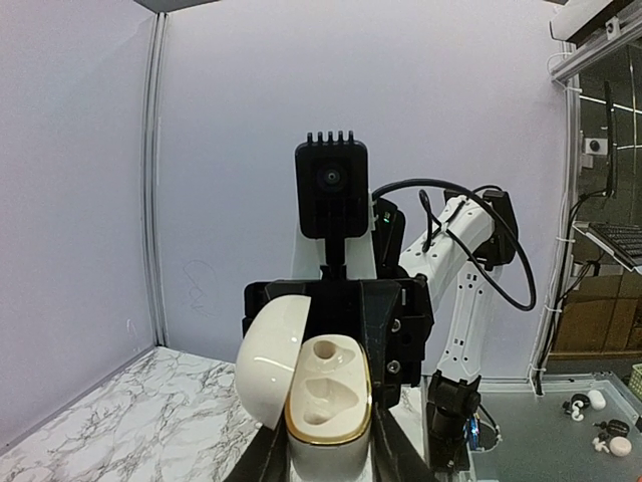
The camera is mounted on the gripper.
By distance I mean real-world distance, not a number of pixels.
How long would a straight line from the spot at (465,44) to the spot at (587,334) be? Answer in a sentence.

A string stretched from the spot at (465,44) to the spot at (587,334) would measure 2.653 metres.

The spot at (281,409) or the spot at (465,44), which one's closer? Answer in a sentence.

The nearer to the camera, of the spot at (465,44) and the spot at (281,409), is the spot at (281,409).

The spot at (131,421) closer than 0.8 metres to the lens?

yes

